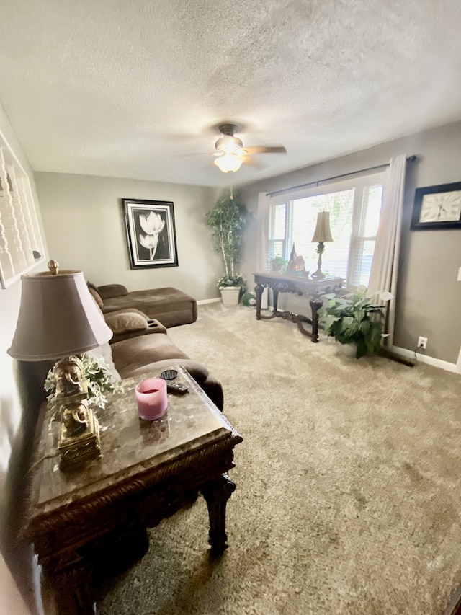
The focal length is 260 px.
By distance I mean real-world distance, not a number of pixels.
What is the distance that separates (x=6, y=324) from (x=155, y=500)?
90 centimetres

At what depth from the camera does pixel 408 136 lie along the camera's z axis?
101 inches

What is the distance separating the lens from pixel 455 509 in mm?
1291

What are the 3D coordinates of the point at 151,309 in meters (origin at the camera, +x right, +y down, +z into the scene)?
(-1.16, 0.03, 3.76)

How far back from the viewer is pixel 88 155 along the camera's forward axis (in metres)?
3.03

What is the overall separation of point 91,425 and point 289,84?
7.13 ft

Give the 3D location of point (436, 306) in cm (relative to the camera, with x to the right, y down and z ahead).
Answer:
(209, -1, 258)

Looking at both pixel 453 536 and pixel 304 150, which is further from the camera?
pixel 304 150

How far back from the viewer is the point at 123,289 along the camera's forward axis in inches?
169

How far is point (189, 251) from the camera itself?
5035mm

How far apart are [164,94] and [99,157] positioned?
1.83m

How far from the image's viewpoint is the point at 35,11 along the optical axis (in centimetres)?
109

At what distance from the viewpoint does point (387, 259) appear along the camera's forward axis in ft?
9.07

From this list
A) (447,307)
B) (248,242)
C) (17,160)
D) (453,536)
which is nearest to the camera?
(453,536)

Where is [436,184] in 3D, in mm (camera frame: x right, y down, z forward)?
(1977, -1184, 2451)

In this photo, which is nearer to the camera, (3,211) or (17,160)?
(3,211)

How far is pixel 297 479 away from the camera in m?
1.45

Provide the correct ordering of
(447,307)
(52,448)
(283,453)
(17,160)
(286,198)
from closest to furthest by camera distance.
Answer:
(52,448), (283,453), (17,160), (447,307), (286,198)

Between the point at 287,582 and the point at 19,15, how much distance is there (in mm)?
2624

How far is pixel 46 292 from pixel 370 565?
1.64 m

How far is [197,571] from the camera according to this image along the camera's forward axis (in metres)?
1.06

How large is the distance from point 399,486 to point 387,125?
9.33ft

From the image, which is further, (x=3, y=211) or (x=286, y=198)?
(x=286, y=198)
